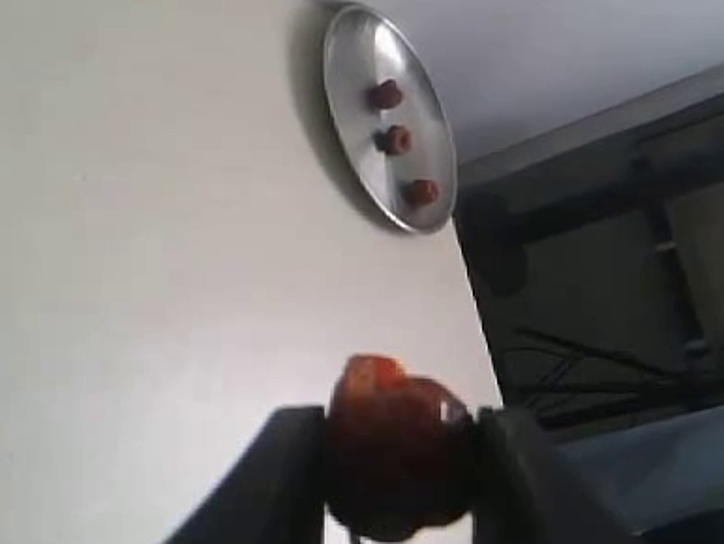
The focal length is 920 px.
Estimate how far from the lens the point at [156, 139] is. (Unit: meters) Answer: 0.56 m
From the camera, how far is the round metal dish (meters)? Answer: 0.78 m
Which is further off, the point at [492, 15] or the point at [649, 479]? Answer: The point at [649, 479]
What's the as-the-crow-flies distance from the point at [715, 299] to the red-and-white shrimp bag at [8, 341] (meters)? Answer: I'd need a view that shows the red-and-white shrimp bag, and this one doesn't.
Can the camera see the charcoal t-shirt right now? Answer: No
